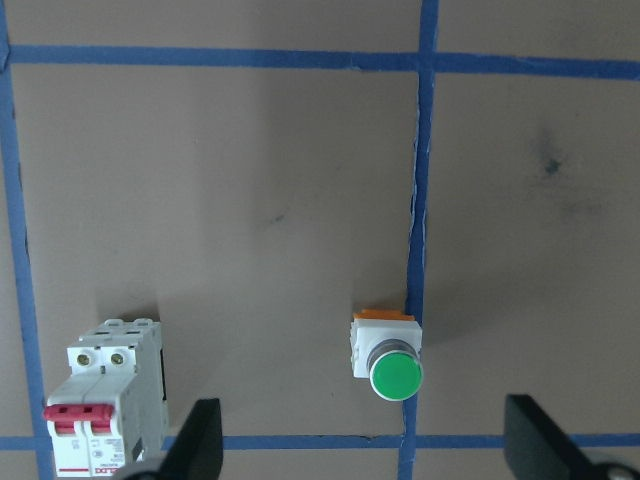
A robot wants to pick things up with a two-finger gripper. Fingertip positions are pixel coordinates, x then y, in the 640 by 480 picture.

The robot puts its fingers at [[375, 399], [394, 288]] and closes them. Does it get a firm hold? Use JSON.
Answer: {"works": true}

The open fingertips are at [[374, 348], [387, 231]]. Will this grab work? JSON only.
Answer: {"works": false, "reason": "finger_hits_object"}

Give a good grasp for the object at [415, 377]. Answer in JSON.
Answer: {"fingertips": [[334, 344], [432, 347]]}

